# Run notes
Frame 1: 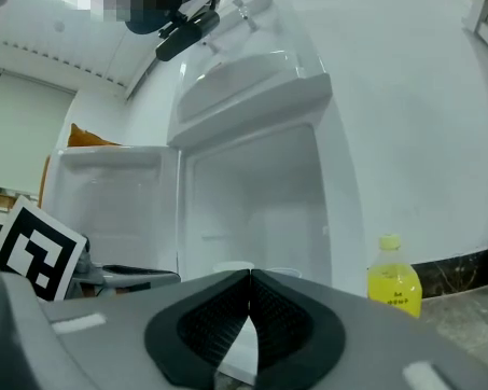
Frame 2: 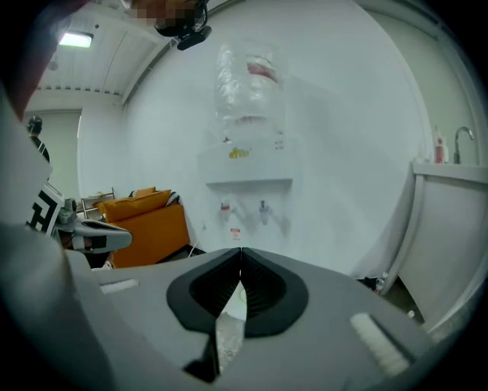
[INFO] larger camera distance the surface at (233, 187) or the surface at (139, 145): the surface at (139, 145)
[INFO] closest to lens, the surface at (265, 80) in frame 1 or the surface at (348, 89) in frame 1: the surface at (265, 80) in frame 1
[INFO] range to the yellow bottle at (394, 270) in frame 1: 15.4 cm
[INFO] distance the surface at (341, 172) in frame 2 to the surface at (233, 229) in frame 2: 52.7 cm
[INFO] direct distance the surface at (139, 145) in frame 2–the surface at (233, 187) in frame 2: 185.0 cm
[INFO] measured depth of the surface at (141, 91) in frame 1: 211.8 cm
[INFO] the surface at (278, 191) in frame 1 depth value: 35.9 cm
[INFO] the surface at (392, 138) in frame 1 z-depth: 29.2 cm
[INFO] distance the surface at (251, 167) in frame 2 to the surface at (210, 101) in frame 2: 73.6 cm
